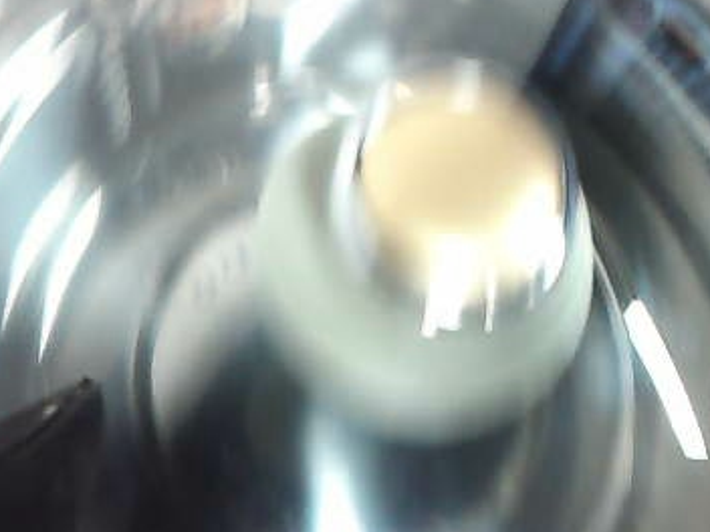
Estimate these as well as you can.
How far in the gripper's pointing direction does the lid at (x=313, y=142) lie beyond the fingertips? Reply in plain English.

Around 0.061 metres forward.

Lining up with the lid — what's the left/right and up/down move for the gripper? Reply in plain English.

That's 0.020 metres to the left and 0.022 metres up.

